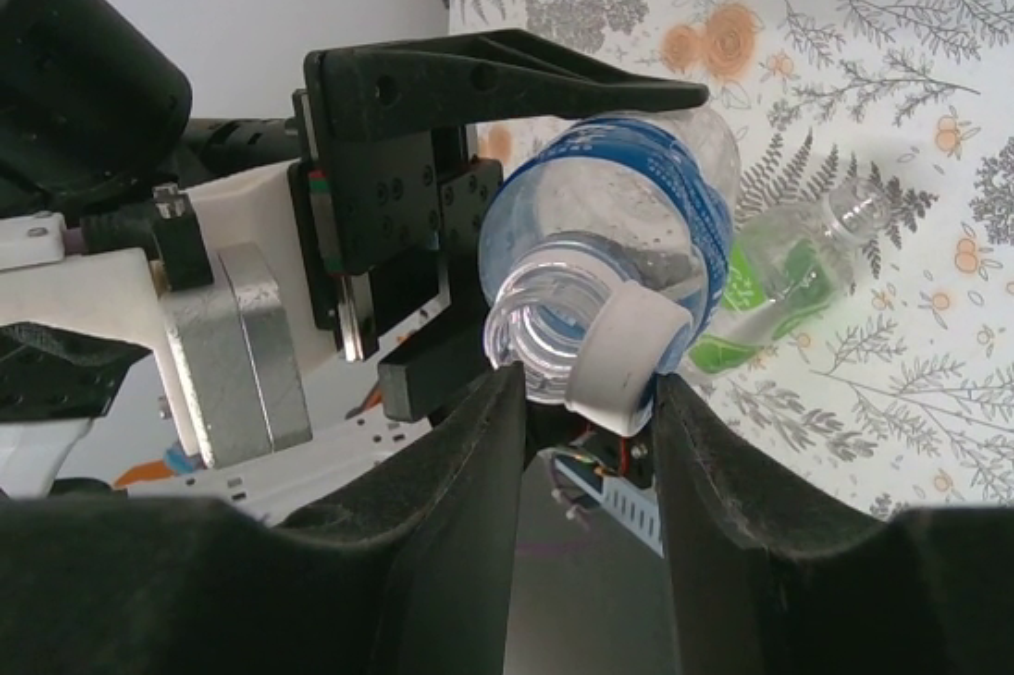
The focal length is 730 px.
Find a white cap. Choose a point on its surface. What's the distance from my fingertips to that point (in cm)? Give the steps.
Where the fingertips would meet: pixel (587, 383), depth ~ 14.9 cm
White cap: pixel (639, 320), depth ~ 14.3 cm
Ahead = object depth - fingertip depth = 14.3 - 14.9 = -0.6 cm
Right of the fingertips ~ 1.0 cm
Down from the fingertips ~ -1.3 cm
Straight-line distance = sqrt(ahead**2 + right**2 + down**2) = sqrt((-0.6)**2 + 1.0**2 + (-1.3)**2) = 1.7 cm
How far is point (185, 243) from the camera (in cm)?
14.9
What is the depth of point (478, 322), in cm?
23.2
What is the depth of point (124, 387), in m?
0.642
